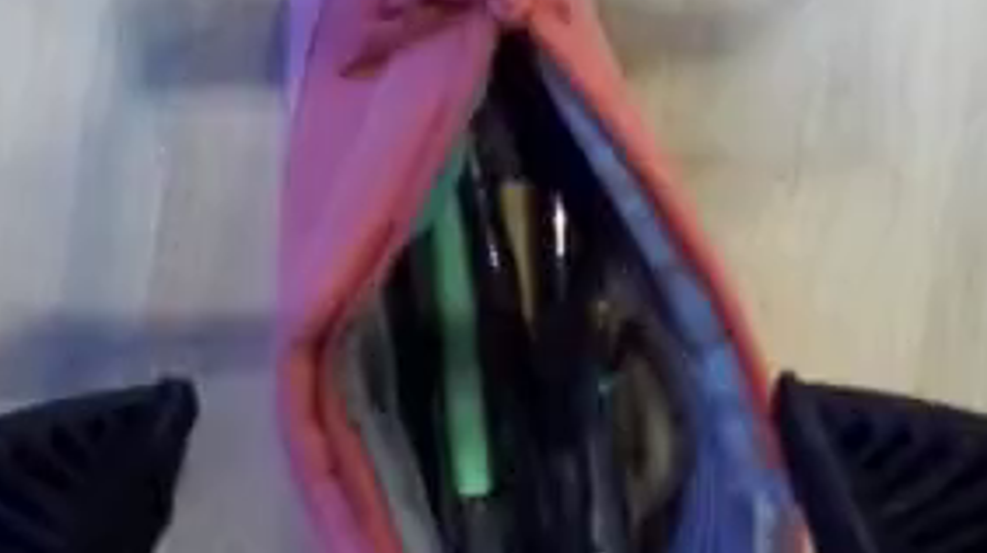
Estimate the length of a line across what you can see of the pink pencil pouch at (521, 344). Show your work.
True span ≈ 10.3 cm
Opposite edges: (288, 446), (711, 261)
Span in pixels = √((711 − 288)² + (446 − 261)²) = 462 px
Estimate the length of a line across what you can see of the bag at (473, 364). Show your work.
True span ≈ 10.3 cm
Opposite edges: (288, 444), (713, 262)
Span in pixels = √((713 − 288)² + (444 − 262)²) = 462 px
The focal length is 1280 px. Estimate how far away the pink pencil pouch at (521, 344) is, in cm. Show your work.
Depth = focal length × true span ÷ span in pixels = 1280 × 10.3 ÷ 462 = 28.5 cm
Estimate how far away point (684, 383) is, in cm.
30.5
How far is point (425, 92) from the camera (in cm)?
27.9
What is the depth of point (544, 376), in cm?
33.3
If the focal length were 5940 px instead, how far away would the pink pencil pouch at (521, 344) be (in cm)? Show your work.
Depth = focal length × true span ÷ span in pixels = 5940 × 10.3 ÷ 462 = 132.4 cm
